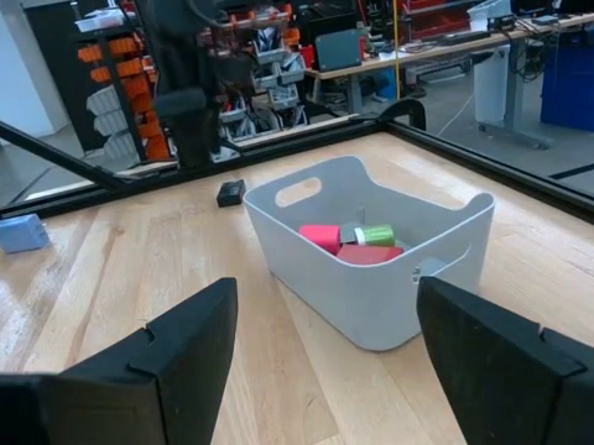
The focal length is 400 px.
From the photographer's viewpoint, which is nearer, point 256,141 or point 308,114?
point 256,141

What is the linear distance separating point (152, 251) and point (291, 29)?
2167 mm

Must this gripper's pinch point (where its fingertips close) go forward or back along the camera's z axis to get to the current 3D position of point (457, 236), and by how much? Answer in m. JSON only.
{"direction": "forward", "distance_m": 0.162}

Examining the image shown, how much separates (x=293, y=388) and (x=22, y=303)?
1.154 feet

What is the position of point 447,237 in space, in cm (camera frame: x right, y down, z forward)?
(9.9, 1.0, 26.6)

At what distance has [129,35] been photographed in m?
2.468

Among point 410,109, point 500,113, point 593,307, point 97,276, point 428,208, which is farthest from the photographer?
point 500,113

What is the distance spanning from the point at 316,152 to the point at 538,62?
3.047m

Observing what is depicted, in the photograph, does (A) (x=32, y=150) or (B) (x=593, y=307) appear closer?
(B) (x=593, y=307)

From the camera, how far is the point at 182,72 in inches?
19.44

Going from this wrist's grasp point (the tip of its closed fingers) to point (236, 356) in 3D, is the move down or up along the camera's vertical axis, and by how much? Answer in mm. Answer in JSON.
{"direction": "down", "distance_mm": 86}

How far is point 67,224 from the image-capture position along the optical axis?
0.639 meters

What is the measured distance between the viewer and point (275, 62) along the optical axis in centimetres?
229.2

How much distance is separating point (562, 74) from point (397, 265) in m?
3.436

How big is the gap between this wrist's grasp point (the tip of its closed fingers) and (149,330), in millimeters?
51

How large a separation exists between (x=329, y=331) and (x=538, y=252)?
0.671 feet

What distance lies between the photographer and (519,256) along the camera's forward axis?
14.22 inches

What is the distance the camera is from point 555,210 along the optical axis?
1.367ft

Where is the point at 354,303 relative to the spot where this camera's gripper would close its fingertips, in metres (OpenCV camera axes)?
(0.030, 0.035, 0.159)

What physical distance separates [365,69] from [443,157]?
190.2 centimetres

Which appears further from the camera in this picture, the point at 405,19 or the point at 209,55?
the point at 405,19

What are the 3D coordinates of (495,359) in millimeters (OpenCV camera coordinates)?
(36, 25, 72)

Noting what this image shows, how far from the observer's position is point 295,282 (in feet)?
1.162

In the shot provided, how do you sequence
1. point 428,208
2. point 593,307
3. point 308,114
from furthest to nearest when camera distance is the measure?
point 308,114 → point 428,208 → point 593,307

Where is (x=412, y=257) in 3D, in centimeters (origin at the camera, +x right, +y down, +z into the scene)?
(7.2, 2.2, 25.1)

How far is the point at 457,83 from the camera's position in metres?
5.010

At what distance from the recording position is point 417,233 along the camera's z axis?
385mm
